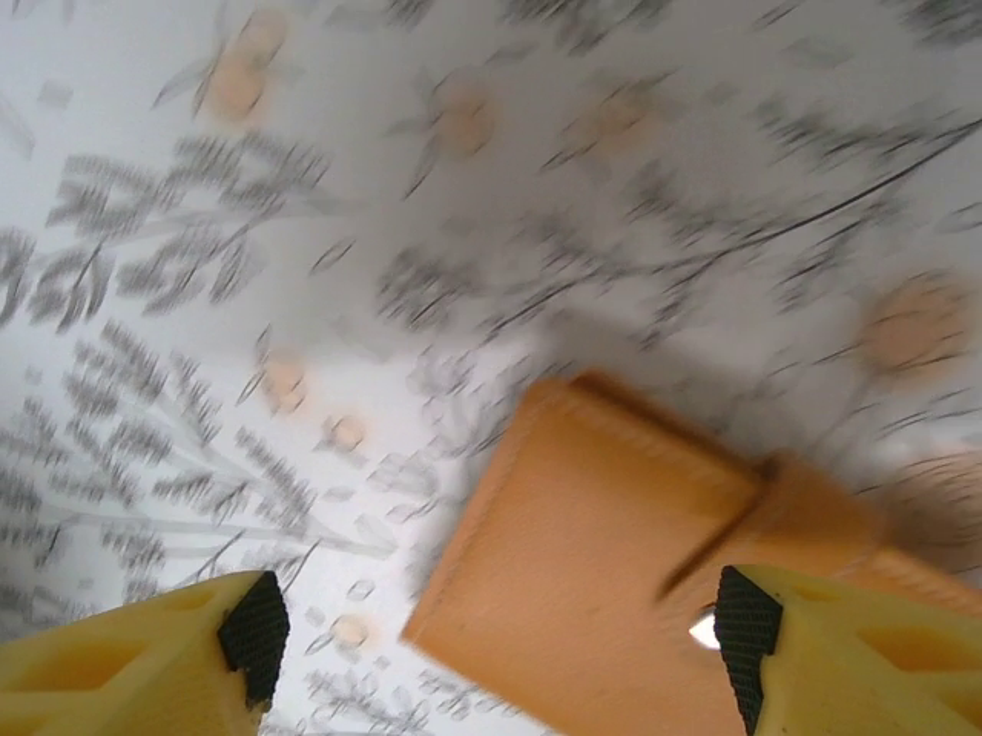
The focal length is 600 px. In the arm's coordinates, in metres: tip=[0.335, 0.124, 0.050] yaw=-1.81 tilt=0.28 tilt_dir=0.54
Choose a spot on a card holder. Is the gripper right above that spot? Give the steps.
Card holder: at (608, 514)
Spot straight below the gripper: (526, 519)
Error right in the picture ≈ 0.016 m
Error up in the picture ≈ 0.003 m
Picture right, in the arm's axes = (cos(yaw), sin(yaw)) = (cos(-1.81), sin(-1.81)) = (-0.237, -0.972)
Picture up, in the arm's axes = (-sin(yaw), cos(yaw)) = (0.972, -0.237)
Move = error right · picture right + error up · picture up = 0.016 · (-0.237, -0.972) + 0.003 · (0.972, -0.237) = (-0.001, -0.016) m
New position = tip + move = (0.335, 0.124) + (-0.001, -0.016) = (0.334, 0.108) m
Length of the move = √((-0.001)² + (-0.016)²) = 0.016 m
Lined up (within 0.02 m)? 0.016 < 0.02, so yes
